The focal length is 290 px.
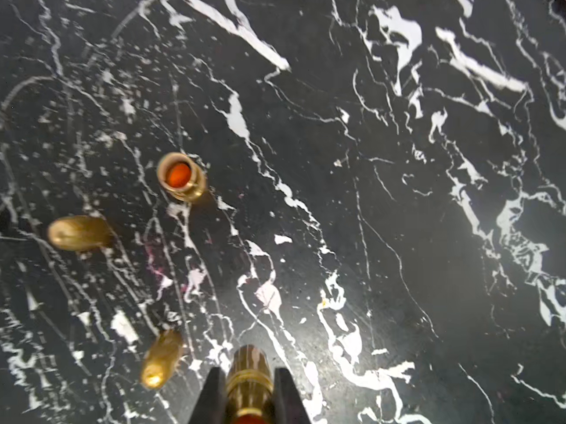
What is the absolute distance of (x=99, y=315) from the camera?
17.0 cm

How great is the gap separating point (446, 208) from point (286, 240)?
111 mm

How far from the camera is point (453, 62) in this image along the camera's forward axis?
0.712 feet

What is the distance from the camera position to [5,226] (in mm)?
163

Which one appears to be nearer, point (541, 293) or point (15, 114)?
point (15, 114)

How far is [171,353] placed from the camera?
157 mm

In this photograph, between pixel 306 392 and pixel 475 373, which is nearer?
pixel 306 392

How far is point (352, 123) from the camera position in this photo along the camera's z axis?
0.203 metres

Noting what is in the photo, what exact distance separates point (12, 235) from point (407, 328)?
257mm

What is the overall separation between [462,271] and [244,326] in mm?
151

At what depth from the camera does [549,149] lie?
0.743 feet

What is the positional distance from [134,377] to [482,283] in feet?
0.775

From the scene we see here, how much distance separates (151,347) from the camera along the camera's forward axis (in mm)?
159

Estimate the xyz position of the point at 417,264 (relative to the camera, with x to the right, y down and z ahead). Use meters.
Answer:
(0.089, 0.033, 0.206)

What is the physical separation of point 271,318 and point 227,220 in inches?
2.56

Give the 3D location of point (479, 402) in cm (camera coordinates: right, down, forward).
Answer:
(13.1, 12.0, 21.0)

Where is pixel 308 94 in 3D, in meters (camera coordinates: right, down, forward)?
(0.015, -0.073, 0.199)

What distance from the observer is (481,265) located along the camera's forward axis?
0.214 metres

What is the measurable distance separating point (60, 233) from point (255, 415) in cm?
12.6

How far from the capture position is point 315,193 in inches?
7.74
